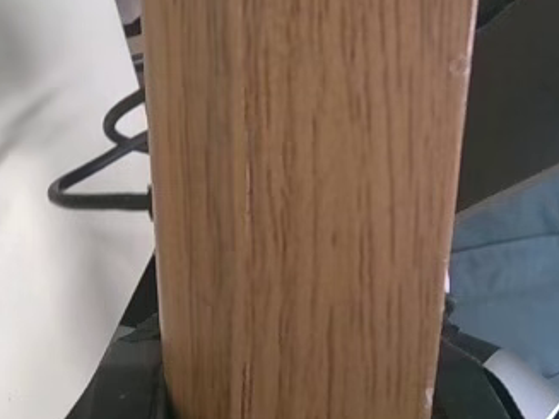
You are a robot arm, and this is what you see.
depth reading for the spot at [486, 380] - 76 mm
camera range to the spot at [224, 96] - 63 mm
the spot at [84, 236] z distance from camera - 352 mm
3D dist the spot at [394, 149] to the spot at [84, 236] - 310 mm
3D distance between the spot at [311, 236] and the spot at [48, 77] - 325 mm
